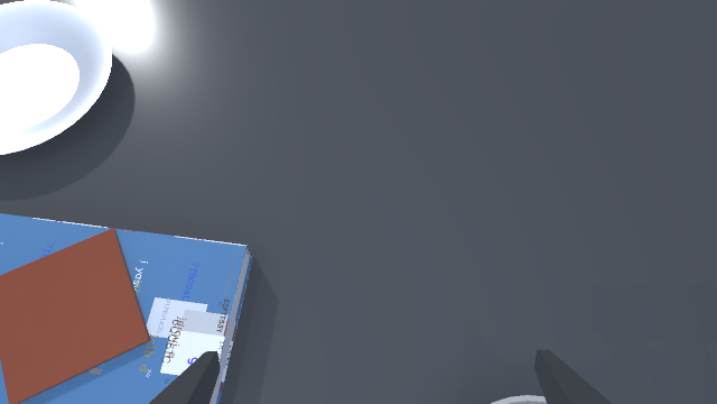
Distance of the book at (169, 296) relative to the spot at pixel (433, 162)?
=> Approximately 212 mm.
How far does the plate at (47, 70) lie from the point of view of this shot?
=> About 384 mm from the camera.
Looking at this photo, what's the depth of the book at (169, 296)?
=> Approximately 291 mm.
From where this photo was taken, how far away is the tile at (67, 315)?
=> Its depth is about 281 mm.
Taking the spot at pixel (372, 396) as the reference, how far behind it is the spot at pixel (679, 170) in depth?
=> I'd say 72 mm.
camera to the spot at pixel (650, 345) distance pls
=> Roughly 309 mm.
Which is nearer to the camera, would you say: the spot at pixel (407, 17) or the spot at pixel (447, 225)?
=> Going with the spot at pixel (447, 225).
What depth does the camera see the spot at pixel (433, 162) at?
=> Close to 362 mm.
